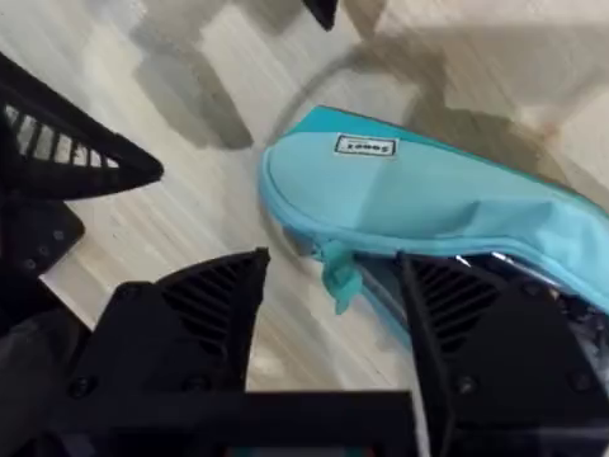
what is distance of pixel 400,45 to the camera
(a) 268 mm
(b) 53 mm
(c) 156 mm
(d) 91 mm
a
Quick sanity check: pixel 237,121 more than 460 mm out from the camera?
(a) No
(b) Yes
a
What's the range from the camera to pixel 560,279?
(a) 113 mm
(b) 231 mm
b
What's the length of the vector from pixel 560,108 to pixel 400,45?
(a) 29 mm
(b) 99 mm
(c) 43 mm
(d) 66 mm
b
